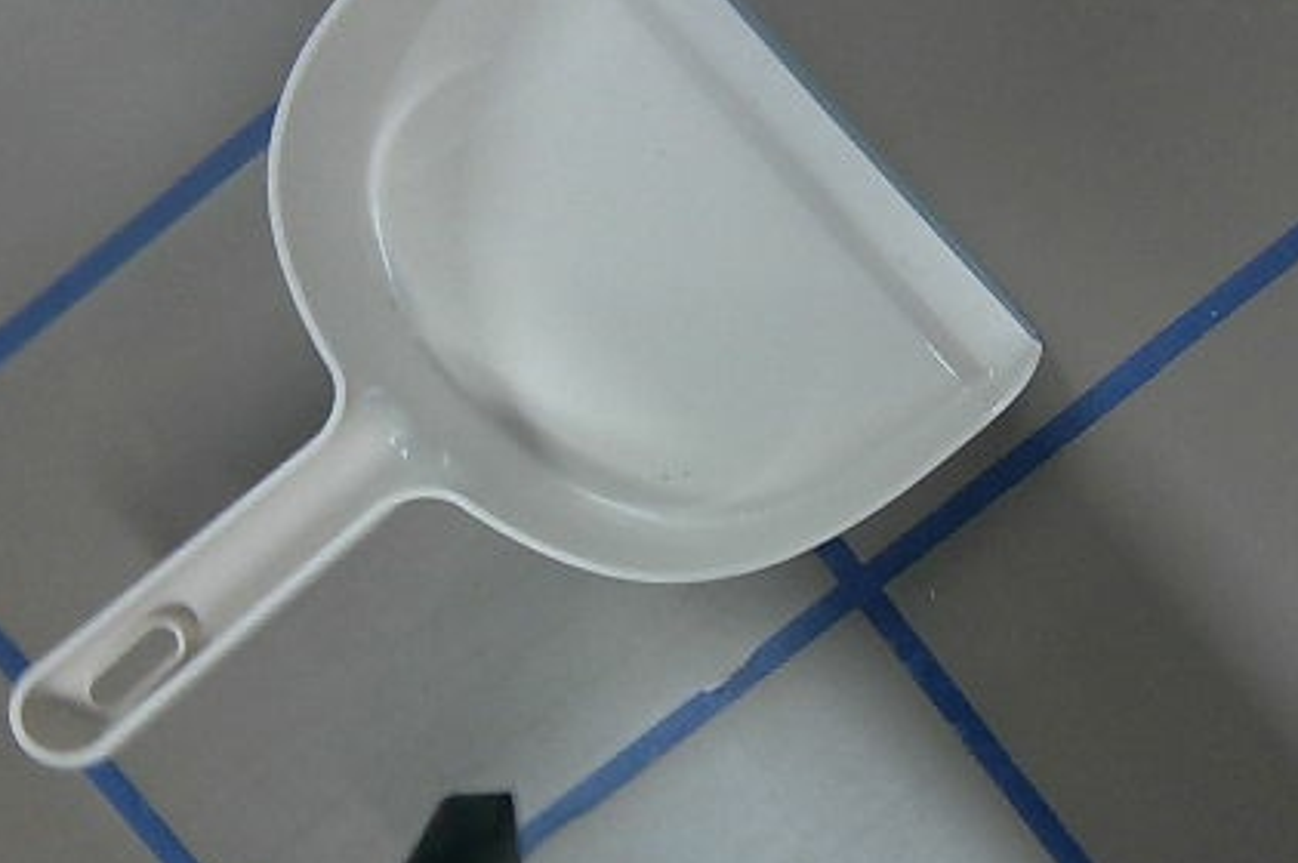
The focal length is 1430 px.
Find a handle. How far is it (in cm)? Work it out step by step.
Pixel: (242, 568)
Opposite edges: (24, 749), (406, 432)
Size in the image = √((406 - 24)² + (749 - 432)²) = 496 px
Real size ≈ 15.7 cm
Distance from the camera = focal length · real size / size in the image = 1430 · 15.7 / 496 = 45.3 cm
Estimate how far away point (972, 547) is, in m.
0.478
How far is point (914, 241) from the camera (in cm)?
45.7
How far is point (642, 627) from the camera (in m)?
0.486
